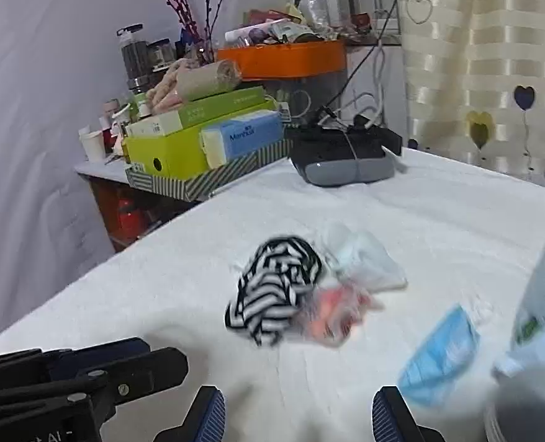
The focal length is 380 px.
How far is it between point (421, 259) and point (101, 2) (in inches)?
46.31

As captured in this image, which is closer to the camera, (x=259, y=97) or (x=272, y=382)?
(x=272, y=382)

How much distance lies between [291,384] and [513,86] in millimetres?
636

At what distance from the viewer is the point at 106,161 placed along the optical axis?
1020 mm

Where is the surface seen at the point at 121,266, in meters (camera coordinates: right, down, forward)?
(-0.180, 0.048, 0.428)

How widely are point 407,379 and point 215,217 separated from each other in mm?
343

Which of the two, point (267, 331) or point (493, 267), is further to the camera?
point (493, 267)

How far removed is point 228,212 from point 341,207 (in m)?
0.147

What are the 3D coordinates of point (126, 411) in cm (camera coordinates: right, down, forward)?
(-11.0, 13.4, 24.0)

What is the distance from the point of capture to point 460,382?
21.9 centimetres

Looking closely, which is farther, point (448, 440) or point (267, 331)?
point (267, 331)

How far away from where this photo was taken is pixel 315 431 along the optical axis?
0.207 m

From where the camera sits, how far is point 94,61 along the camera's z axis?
102.9 centimetres

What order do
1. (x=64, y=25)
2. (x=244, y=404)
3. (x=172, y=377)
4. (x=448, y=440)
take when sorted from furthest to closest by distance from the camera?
(x=64, y=25)
(x=244, y=404)
(x=448, y=440)
(x=172, y=377)

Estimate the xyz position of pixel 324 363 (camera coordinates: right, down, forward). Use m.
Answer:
(0.037, 0.101, 0.256)

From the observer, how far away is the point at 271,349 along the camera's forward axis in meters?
0.277

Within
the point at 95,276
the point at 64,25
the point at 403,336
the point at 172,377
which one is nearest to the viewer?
the point at 172,377

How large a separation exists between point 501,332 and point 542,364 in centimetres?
10.5

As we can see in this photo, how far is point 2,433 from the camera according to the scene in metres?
0.079

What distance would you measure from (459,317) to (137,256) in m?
0.358

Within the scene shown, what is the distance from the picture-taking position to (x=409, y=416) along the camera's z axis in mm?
90

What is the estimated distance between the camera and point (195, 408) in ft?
0.305

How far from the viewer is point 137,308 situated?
349 millimetres
